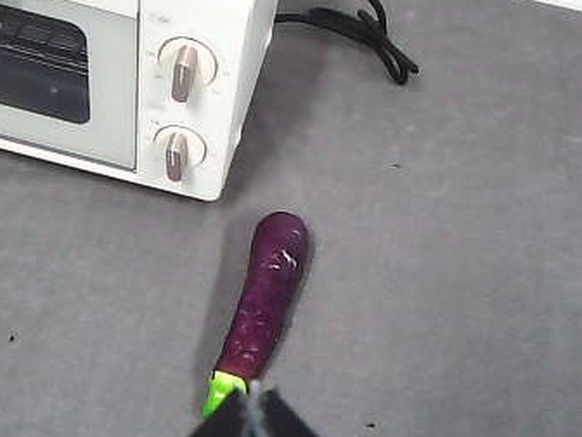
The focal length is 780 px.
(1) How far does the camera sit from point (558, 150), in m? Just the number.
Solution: 0.738
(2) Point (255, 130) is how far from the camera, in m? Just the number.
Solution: 0.680
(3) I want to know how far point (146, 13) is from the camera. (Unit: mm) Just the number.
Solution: 458
